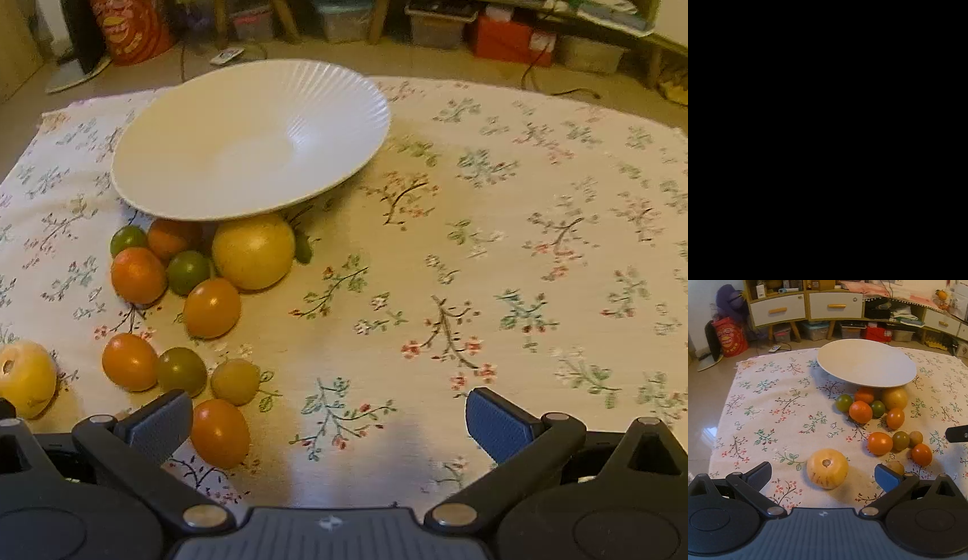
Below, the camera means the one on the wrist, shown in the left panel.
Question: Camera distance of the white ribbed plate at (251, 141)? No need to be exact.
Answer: around 332 mm

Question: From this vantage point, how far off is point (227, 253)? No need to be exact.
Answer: around 239 mm

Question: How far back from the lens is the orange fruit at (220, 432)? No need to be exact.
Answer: around 188 mm

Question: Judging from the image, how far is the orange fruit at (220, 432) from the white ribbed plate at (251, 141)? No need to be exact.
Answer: around 237 mm

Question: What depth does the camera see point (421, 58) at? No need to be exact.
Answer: around 998 mm

